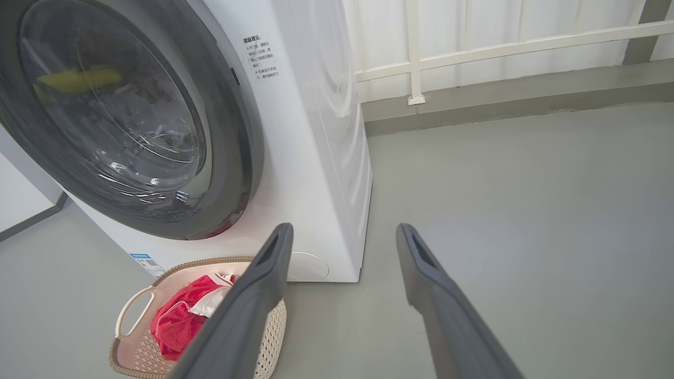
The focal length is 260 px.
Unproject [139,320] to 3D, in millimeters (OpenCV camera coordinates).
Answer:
(-373, 248, 474)

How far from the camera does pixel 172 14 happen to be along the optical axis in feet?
0.815

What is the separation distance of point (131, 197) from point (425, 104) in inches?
38.00

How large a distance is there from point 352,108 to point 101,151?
0.485 metres

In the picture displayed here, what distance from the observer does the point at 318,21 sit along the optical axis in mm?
384

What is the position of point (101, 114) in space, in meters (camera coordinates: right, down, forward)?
(-0.425, -0.135, 0.449)

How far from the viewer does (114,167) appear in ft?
1.503

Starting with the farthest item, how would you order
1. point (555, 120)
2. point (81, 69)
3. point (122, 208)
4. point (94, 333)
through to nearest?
1. point (555, 120)
2. point (94, 333)
3. point (122, 208)
4. point (81, 69)

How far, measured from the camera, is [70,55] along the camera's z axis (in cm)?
36.9

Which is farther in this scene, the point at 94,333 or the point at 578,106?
the point at 578,106

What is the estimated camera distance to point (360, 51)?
3.157ft

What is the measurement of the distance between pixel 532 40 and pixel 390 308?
1047mm

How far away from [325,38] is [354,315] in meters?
0.496

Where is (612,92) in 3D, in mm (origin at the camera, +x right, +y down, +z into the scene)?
(928, -327, 823)

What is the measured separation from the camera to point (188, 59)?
27.2cm

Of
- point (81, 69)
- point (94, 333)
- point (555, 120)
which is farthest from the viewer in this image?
point (555, 120)

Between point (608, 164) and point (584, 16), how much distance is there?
0.565 metres

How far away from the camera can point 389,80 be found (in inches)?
40.49

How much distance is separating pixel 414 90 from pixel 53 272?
1.429 meters

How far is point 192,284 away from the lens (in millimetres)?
502

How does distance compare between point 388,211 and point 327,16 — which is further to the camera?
point 388,211

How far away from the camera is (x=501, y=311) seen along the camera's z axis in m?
0.437
